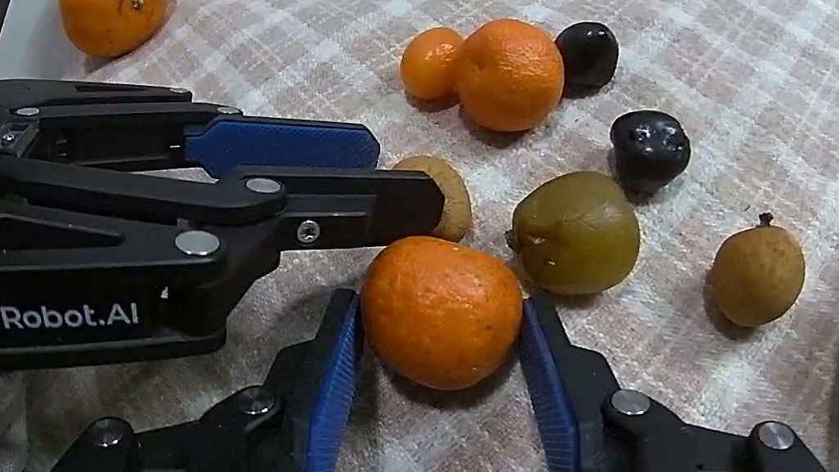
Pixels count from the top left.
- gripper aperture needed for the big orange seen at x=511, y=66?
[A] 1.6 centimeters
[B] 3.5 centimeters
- [B] 3.5 centimeters
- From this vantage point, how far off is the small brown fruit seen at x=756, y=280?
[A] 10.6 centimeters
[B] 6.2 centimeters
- [A] 10.6 centimeters
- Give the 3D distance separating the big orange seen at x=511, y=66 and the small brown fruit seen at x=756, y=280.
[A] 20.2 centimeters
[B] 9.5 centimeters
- [B] 9.5 centimeters
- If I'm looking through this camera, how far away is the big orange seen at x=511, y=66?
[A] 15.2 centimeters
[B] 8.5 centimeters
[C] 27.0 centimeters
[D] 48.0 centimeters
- [A] 15.2 centimeters
